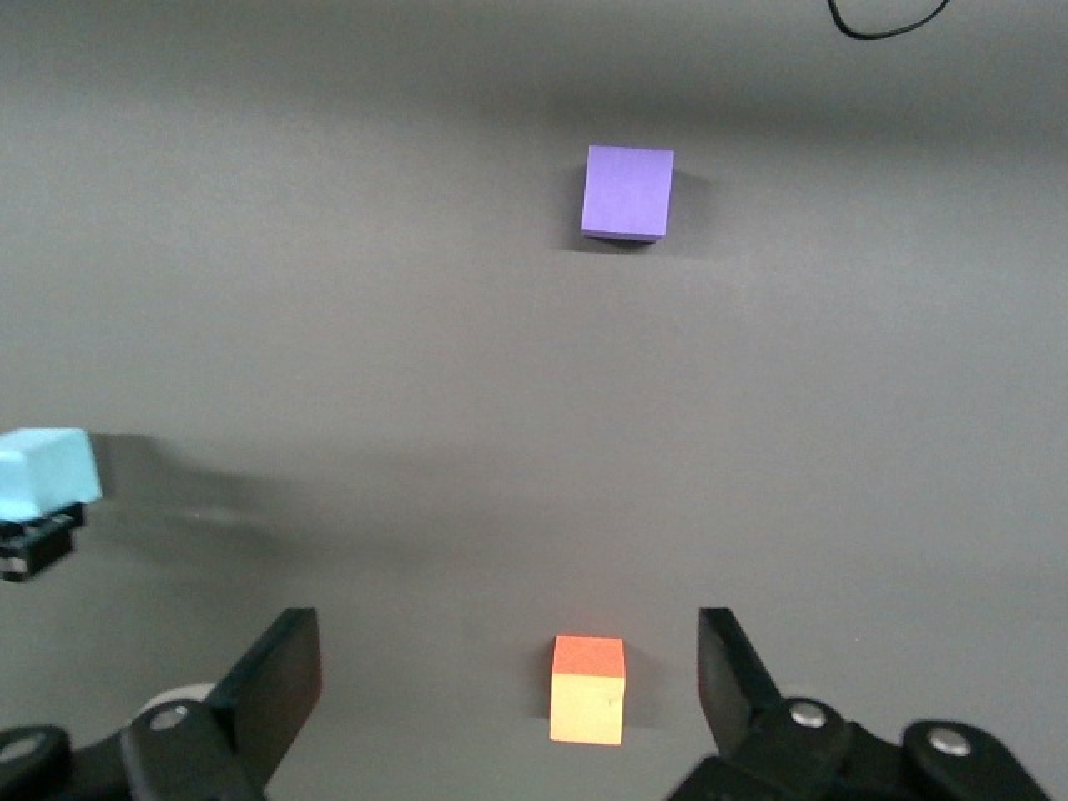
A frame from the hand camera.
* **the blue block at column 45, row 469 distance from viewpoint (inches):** 19.6
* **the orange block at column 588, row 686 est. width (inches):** 2.4
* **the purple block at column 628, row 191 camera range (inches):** 18.3
